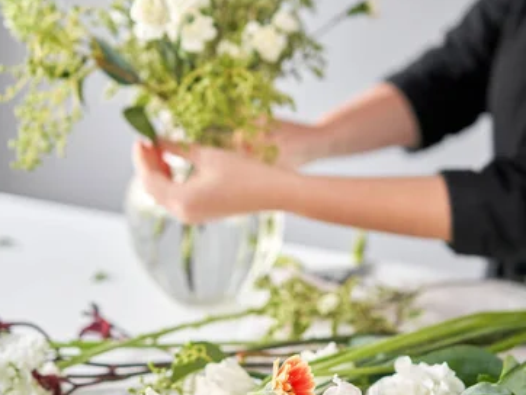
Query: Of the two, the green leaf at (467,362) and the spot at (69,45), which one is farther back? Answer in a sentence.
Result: Depth comparison of the green leaf at (467,362) and the spot at (69,45): the farther is the spot at (69,45).
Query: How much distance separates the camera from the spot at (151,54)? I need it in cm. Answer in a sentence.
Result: From where the picture was taken, the spot at (151,54) is about 170.6cm away.
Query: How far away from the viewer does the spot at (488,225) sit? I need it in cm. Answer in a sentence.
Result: Seen from the camera, the spot at (488,225) lies at a depth of 180.4cm.
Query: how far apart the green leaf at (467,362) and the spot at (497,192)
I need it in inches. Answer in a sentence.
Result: The real-world distance between the green leaf at (467,362) and the spot at (497,192) is approximately 20.4in.
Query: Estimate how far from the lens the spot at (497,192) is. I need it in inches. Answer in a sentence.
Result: The camera sees the spot at (497,192) at a depth of 71.3in.
